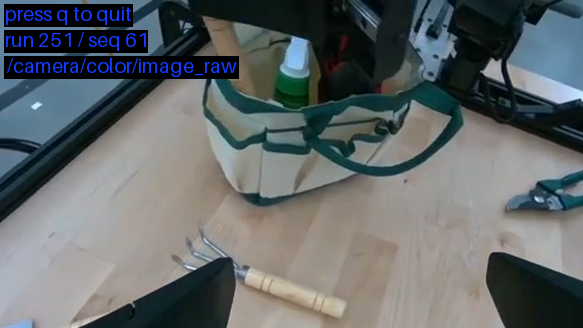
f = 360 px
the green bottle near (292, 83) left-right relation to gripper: left
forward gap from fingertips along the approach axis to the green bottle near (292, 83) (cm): 25.2
